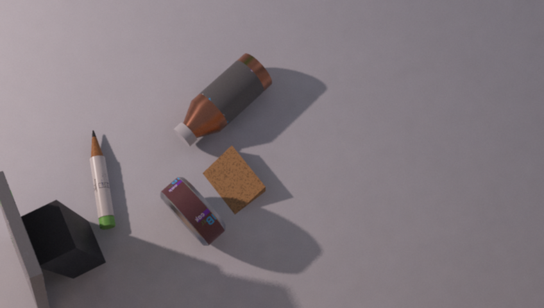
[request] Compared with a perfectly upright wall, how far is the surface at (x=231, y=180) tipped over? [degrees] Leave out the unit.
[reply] 65
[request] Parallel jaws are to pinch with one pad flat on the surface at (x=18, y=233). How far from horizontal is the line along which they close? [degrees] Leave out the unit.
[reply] 71
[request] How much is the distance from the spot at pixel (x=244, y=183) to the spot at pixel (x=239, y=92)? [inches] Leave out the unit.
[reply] 4.5
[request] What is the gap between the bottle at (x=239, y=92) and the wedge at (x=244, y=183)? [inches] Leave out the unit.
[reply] 0.9
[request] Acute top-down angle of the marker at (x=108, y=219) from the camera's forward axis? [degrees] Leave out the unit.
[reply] 14
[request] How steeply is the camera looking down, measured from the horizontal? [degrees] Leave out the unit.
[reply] 72
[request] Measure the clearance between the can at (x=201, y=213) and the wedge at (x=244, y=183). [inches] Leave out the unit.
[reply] 0.9
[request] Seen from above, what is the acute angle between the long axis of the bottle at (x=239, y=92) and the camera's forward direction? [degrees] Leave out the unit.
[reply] 44
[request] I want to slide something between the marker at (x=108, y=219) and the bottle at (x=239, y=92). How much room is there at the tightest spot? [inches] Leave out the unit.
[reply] 3.8
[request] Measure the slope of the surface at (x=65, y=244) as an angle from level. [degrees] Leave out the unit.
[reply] 0
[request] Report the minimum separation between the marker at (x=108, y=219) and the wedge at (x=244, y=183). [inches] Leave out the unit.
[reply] 4.6
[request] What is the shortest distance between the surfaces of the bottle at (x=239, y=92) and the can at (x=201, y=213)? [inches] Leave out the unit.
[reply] 1.9
